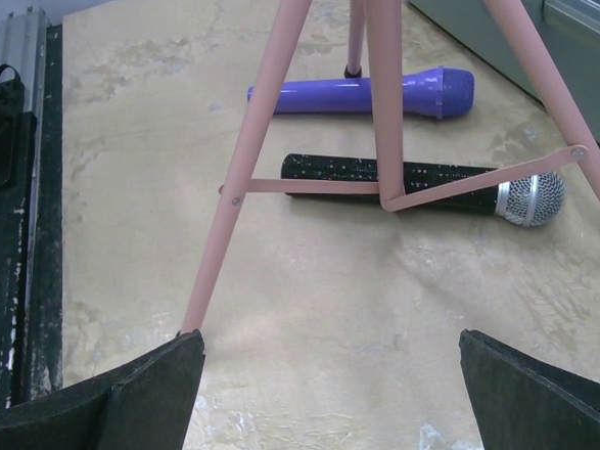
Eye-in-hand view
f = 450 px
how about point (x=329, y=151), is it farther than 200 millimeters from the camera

yes

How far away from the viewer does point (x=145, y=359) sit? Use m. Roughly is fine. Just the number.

0.11

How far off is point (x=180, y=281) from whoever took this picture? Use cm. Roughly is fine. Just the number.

40

